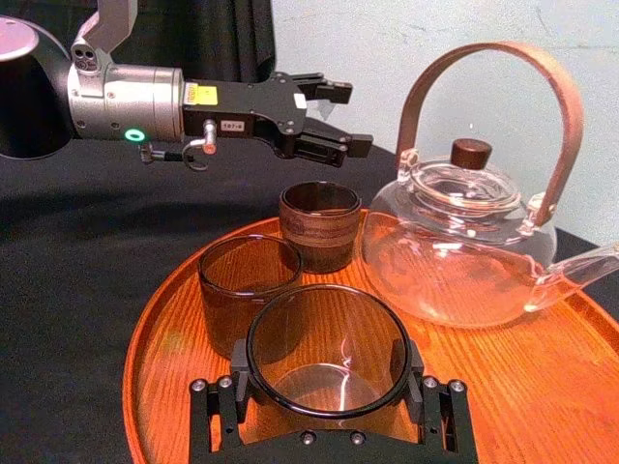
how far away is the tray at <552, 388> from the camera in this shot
23.8 centimetres
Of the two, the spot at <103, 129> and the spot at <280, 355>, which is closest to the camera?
The spot at <280, 355>
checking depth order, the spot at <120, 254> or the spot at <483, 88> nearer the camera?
The spot at <120, 254>
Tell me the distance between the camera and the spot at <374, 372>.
18.6 centimetres
